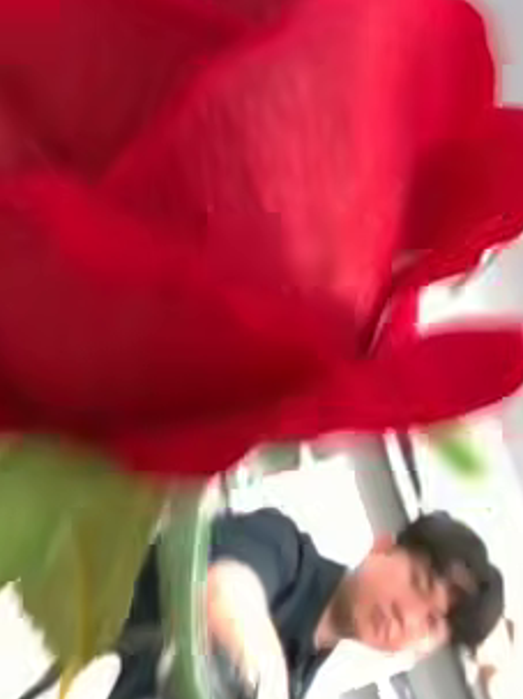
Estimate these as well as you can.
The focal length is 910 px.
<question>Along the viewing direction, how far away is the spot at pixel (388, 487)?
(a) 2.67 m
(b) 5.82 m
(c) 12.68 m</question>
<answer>b</answer>
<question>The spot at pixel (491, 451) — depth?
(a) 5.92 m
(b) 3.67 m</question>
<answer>a</answer>
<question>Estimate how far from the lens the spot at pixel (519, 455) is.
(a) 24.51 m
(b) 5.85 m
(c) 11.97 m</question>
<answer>b</answer>
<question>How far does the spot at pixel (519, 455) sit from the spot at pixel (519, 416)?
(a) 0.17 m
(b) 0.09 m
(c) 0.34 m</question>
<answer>c</answer>
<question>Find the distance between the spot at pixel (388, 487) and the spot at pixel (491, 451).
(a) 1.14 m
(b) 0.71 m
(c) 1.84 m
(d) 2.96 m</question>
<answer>b</answer>
